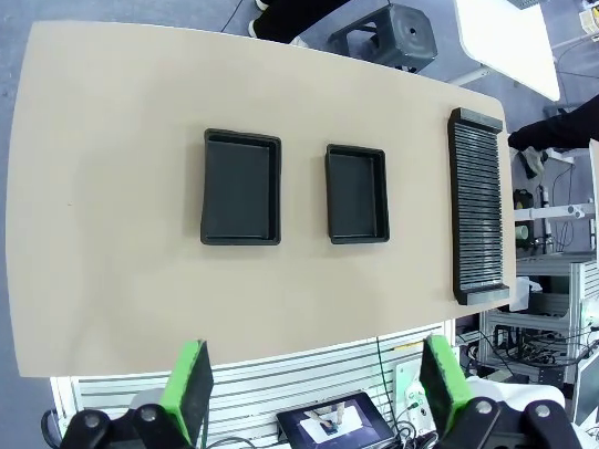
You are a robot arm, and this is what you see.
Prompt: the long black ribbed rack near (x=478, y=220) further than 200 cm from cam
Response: no

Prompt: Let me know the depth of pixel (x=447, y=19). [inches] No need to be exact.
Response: 89 in

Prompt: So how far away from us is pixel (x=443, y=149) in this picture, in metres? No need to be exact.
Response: 0.92 m

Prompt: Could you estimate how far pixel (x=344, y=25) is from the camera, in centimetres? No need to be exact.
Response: 187 cm

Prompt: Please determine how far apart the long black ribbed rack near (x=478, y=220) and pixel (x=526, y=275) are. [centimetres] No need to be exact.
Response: 147 cm

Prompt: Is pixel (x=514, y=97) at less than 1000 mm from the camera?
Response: no

